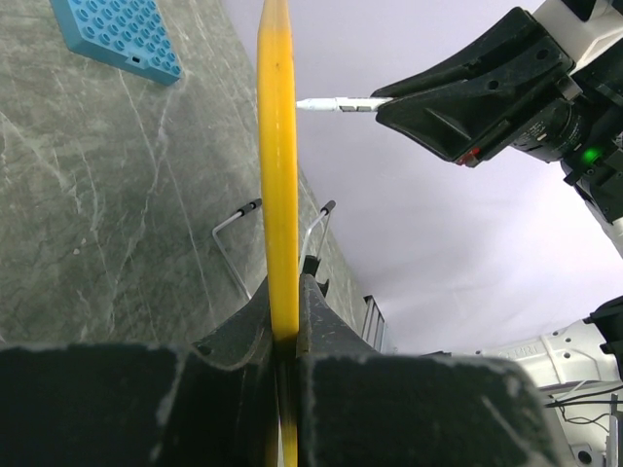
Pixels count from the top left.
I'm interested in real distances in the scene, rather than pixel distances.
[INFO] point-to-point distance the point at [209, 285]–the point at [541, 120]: 32.2 cm.
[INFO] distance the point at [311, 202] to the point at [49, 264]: 53.5 cm.
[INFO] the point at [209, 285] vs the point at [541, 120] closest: The point at [541, 120].
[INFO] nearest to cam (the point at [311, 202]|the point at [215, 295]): The point at [215, 295].
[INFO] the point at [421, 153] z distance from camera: 72.1 cm.
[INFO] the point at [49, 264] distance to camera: 24.2 cm.
